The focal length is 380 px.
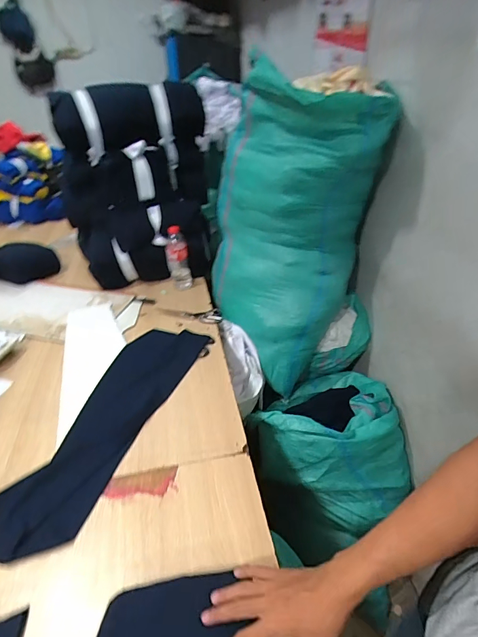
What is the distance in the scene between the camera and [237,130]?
1129 millimetres

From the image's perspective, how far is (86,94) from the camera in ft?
4.592

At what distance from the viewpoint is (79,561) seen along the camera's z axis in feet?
1.996

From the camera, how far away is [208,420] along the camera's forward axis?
2.808ft

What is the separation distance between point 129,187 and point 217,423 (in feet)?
2.991

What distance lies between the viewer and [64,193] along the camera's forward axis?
1.323 meters

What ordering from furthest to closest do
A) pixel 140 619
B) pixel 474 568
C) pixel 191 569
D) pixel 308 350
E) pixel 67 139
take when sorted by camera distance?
pixel 67 139, pixel 308 350, pixel 191 569, pixel 140 619, pixel 474 568

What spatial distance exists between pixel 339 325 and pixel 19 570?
42.78 inches

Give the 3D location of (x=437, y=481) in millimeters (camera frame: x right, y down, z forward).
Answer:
(221, 181, 426)

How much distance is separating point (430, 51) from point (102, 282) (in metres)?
1.177

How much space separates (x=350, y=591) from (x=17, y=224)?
222.3 cm

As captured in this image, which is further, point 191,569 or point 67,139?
point 67,139

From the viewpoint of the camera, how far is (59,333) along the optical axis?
3.682ft

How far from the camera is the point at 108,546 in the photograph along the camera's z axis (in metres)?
0.632

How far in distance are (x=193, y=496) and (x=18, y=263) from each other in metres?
1.192

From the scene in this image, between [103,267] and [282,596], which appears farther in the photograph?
[103,267]

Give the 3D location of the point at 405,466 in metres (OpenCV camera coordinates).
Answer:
(0.470, 0.418, 1.081)

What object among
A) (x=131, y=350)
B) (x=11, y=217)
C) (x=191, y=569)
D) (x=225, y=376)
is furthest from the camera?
(x=11, y=217)

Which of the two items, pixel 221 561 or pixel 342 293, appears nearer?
pixel 221 561

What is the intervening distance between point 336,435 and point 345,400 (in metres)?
0.257

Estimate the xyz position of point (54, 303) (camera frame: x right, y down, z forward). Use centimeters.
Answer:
(-66.4, -5.5, 137.6)

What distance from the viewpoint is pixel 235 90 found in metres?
2.031

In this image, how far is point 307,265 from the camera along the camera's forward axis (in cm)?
116.5
